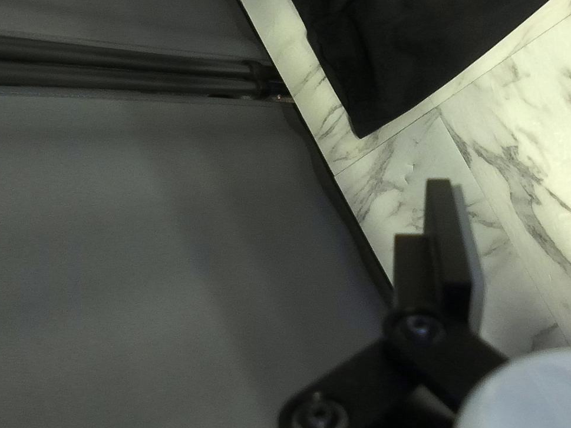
Of point (216, 252) and point (431, 387), which has the smaller depth?

Point (431, 387).

What depth does the camera see point (206, 197) at (millimeters)?

648 millimeters.

Compute the depth of point (403, 85) in camera coordinates. (Unit: millimeters)

701 millimeters.

Is point (206, 274) less than 1000 millimeters away from where the picture was taken?

Yes.

How far are point (206, 197) and point (216, 252) from each other (millimeters)?

62 millimeters.

Distance of point (492, 373) from the lens (millimeters)?

78 millimeters.

Please tell me the depth of point (427, 304) as seen from the camera. (Unit: millimeters)

106 millimeters.

How far does point (492, 373) sit from point (427, 304) (millimeters)?

29 millimeters.

